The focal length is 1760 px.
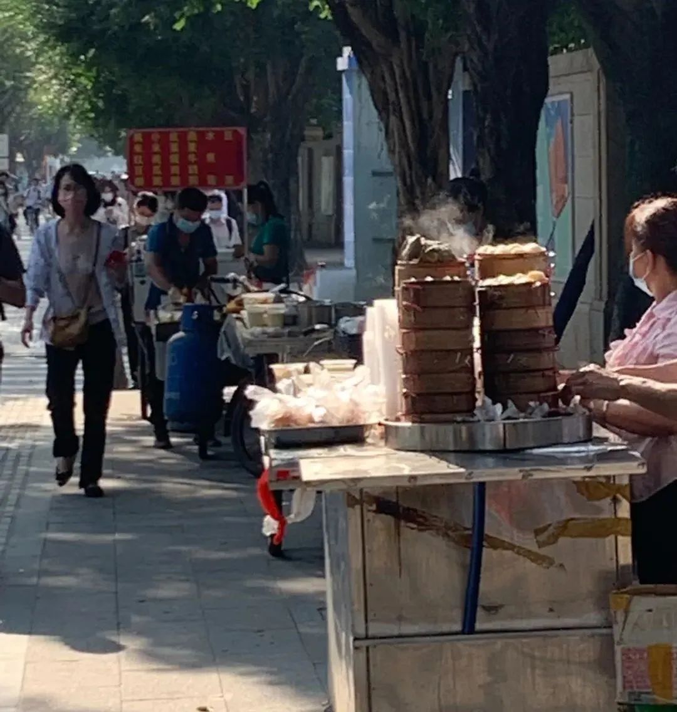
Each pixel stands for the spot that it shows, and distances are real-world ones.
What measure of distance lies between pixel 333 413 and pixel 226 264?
37.1 ft

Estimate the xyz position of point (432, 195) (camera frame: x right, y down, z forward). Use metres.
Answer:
(0.64, -1.09, 11.96)

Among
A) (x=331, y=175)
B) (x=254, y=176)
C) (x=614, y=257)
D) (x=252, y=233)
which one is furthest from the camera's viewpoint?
(x=331, y=175)

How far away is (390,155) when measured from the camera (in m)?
12.9

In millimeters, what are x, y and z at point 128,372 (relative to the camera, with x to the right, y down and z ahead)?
(-2071, 164, 17328)

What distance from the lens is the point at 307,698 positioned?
5863 millimetres

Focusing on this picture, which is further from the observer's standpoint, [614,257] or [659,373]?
[614,257]

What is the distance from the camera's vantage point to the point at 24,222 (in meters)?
68.4

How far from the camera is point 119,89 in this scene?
95.5 feet

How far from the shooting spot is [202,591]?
7543 mm

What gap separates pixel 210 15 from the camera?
26016 millimetres

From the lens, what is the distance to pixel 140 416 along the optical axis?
46.0 feet

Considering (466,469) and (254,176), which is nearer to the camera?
(466,469)

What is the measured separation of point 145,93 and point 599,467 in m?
25.0

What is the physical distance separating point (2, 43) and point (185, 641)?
189 ft

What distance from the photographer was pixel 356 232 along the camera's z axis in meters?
22.9

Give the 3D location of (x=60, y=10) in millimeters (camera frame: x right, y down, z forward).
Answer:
(-4360, -5412, 27594)

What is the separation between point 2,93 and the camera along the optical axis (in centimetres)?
7081

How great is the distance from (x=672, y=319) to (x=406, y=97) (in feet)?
26.7

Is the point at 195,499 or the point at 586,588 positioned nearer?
the point at 586,588

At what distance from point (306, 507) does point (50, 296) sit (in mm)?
5422

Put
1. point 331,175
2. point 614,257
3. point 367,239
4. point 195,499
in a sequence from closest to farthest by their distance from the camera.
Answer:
point 195,499 < point 614,257 < point 367,239 < point 331,175

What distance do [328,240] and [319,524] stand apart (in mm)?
43015
